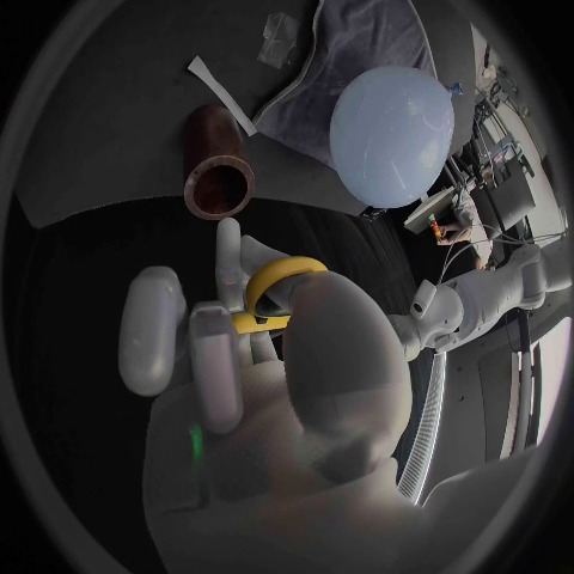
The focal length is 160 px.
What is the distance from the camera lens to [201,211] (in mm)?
168

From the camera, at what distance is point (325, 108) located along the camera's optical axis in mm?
202

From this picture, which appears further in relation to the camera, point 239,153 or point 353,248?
point 353,248

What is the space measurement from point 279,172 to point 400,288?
6.005ft

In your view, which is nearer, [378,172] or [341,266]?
[378,172]

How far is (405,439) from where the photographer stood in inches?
37.42

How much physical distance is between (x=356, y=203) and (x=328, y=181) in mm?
224

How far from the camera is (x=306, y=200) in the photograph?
413 mm

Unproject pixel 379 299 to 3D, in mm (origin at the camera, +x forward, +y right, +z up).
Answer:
(1179, 792, -86)

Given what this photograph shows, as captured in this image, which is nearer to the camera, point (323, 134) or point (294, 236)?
point (323, 134)

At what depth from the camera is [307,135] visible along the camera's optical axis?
0.800 feet

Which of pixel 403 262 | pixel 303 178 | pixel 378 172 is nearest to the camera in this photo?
pixel 378 172

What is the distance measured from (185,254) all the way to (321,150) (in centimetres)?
48.4

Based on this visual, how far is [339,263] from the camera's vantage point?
0.998 m

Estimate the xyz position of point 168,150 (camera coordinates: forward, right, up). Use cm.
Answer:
(16.9, -17.0, 16.2)

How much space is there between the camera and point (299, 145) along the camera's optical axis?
0.842 ft

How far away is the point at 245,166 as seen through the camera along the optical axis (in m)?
0.148

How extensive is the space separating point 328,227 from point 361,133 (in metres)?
0.961

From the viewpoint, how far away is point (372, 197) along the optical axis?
0.651 ft

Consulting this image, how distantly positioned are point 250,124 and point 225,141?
8.9 cm

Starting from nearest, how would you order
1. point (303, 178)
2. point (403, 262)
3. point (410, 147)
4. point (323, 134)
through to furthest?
point (410, 147) < point (323, 134) < point (303, 178) < point (403, 262)

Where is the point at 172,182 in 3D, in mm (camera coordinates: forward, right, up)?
(215, -188, 142)
